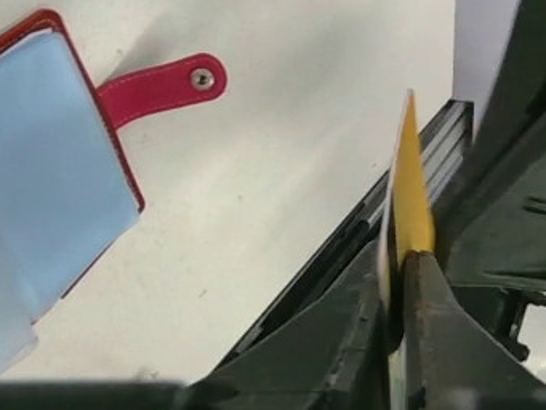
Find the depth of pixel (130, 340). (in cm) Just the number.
36.6
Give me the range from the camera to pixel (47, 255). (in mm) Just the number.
296
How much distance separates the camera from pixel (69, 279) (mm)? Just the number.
310
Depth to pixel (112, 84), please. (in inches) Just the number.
12.2
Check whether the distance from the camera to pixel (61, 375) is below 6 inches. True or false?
False.
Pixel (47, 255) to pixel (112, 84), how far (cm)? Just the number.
7.5
